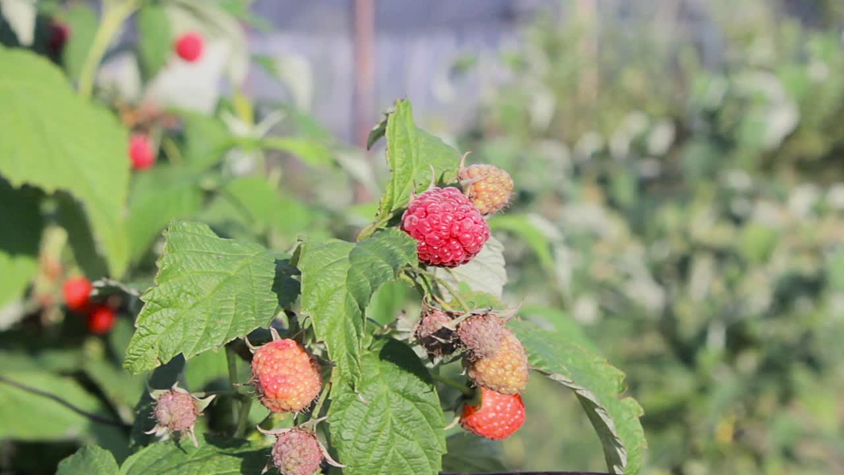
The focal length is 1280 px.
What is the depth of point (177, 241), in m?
0.307
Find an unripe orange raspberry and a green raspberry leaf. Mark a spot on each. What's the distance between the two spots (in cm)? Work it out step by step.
Unripe orange raspberry: pixel (501, 367), depth ≈ 30.0 cm
Green raspberry leaf: pixel (349, 289), depth ≈ 29.8 cm
Gap across the image ≈ 4.0 cm
Depth gap = 30.0 − 29.8 = 0.2 cm
Distance = √(gap across the image² + depth gap²) = √(4.0² + 0.2²) = 4.0 cm
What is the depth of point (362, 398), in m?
0.301
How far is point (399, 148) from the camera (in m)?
0.338
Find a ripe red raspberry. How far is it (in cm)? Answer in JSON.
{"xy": [445, 227], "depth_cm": 30.3}
